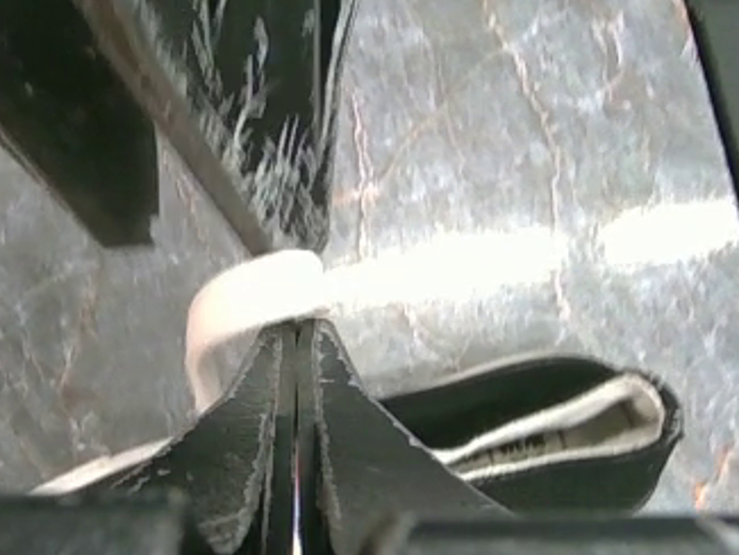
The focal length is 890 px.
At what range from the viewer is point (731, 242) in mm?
339

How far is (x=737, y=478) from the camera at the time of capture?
32.3cm

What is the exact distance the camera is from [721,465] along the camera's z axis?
1.060 feet

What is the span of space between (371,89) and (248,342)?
0.208 m

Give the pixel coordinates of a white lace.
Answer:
(248, 315)

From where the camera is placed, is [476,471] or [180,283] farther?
[180,283]

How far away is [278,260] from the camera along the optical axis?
134mm

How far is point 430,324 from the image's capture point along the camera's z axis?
323mm

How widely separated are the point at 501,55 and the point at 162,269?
0.153m

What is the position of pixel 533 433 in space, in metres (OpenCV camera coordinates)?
(0.046, 0.044, 0.262)

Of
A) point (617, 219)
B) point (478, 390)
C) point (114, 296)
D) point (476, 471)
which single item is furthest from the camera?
point (617, 219)

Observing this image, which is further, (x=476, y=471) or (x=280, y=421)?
(x=476, y=471)

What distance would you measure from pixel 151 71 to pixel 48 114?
0.048m

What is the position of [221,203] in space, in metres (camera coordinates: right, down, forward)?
(-0.021, -0.011, 0.127)

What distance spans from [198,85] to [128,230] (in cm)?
5.7

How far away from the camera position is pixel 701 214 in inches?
13.38

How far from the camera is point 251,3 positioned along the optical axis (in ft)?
0.391

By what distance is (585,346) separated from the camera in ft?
1.071
